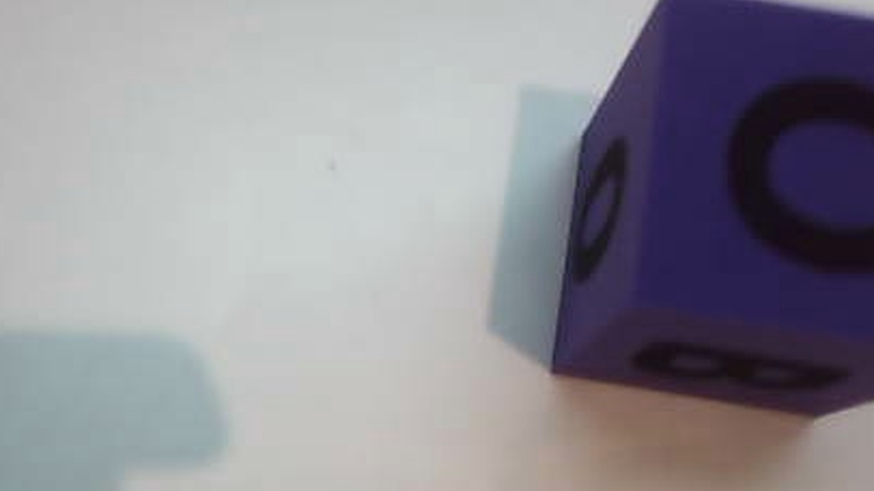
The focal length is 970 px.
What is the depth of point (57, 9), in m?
0.20
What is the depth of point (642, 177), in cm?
14.1
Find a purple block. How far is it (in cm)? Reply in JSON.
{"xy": [788, 214], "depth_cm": 13.7}
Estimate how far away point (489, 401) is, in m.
0.18
